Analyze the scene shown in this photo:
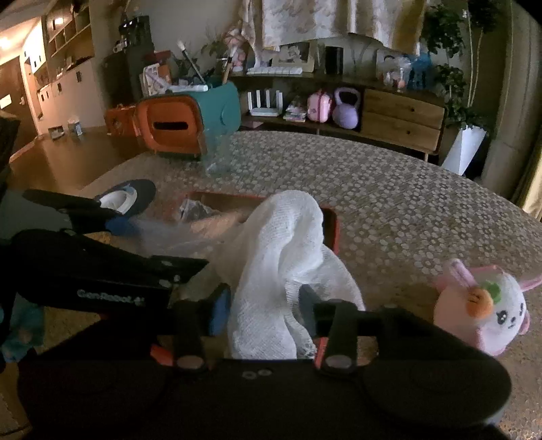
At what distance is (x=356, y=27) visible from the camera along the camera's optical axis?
1096 mm

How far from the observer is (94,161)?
6.092 feet

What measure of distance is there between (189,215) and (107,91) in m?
2.863

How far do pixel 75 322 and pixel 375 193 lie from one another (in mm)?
464

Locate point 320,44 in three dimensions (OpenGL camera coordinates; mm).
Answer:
(366, 1259, -1337)

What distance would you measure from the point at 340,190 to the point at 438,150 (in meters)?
1.300

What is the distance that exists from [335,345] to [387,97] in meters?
1.507

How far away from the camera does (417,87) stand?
1.242 metres

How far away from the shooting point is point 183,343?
0.063 metres

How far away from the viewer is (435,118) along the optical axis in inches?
43.08

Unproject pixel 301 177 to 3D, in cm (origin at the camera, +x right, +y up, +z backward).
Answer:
(6.0, 9.0, -41.7)

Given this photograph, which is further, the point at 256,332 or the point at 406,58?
the point at 406,58

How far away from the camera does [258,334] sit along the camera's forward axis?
132 mm

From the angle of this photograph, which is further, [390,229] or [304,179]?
[304,179]

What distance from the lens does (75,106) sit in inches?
97.07

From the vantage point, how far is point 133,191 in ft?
1.362

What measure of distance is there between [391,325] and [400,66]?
1601 mm

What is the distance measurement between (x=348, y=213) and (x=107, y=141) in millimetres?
2762

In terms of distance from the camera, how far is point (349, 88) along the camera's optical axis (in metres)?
1.279

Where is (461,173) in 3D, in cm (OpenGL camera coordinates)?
(124.5, 37.0, -122.7)

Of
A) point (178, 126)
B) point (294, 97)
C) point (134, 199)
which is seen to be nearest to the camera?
point (134, 199)

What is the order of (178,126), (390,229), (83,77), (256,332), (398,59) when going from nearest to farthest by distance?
(256,332) → (390,229) → (178,126) → (398,59) → (83,77)

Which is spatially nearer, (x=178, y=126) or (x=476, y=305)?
(x=476, y=305)
